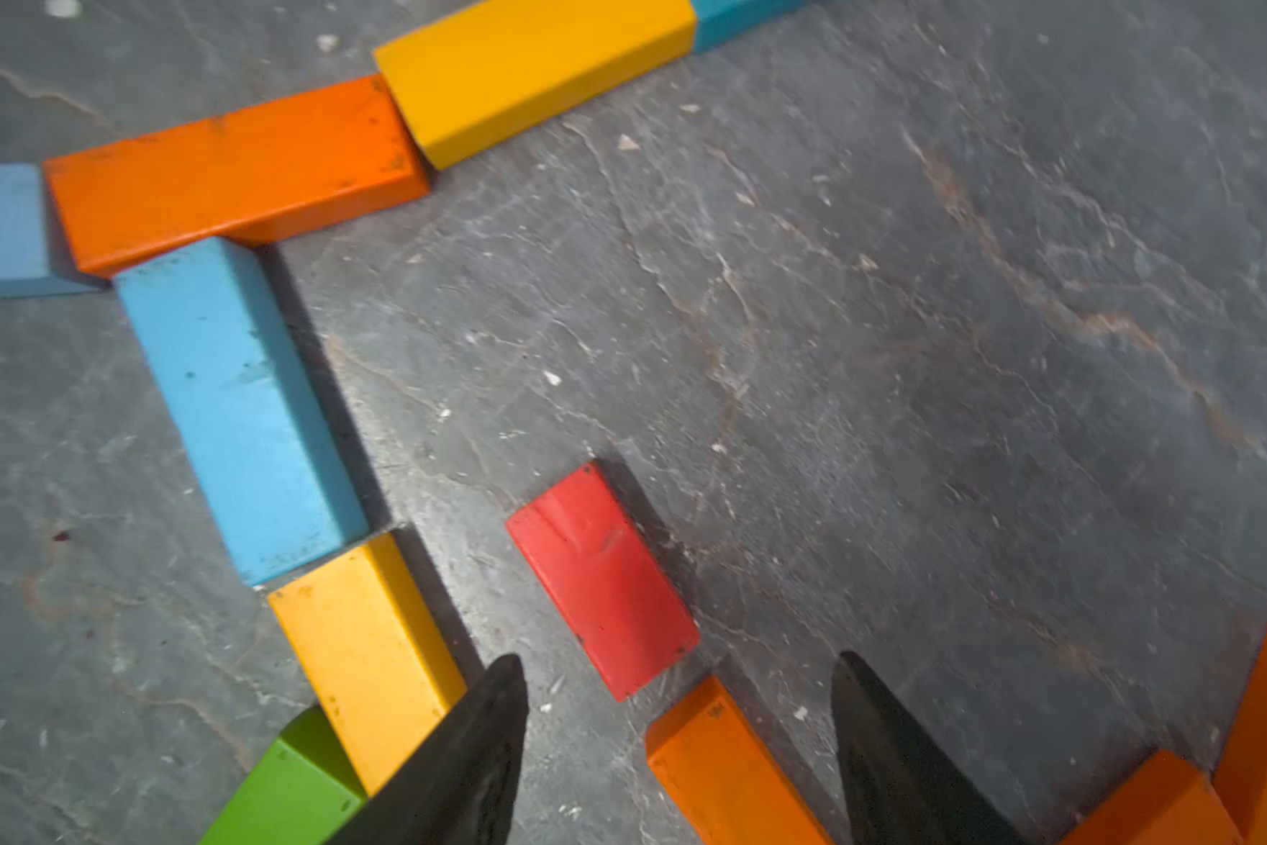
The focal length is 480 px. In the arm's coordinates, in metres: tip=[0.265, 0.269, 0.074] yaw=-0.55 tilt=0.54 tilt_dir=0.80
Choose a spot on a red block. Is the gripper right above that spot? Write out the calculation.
Red block: at (602, 579)
Spot straight below the gripper: (659, 611)
Gap right in the image ≈ -0.017 m
Gap up in the image ≈ 0.009 m
Image right, in the arm's axes = (cos(yaw), sin(yaw)) = (cos(-0.55), sin(-0.55)) = (0.853, -0.523)
Image up, in the arm's axes = (-sin(yaw), cos(yaw)) = (0.523, 0.853)
Move = gap right · image right + gap up · image up = -0.017 · (0.853, -0.523) + 0.009 · (0.523, 0.853) = (-0.010, 0.017) m
New position = tip + move = (0.265, 0.269) + (-0.010, 0.017) = (0.255, 0.286) m
Distance to move = √((-0.010)² + 0.017²) = 0.01972 m
Lined up (within 0.02 m)? 0.01972 < 0.02, so yes
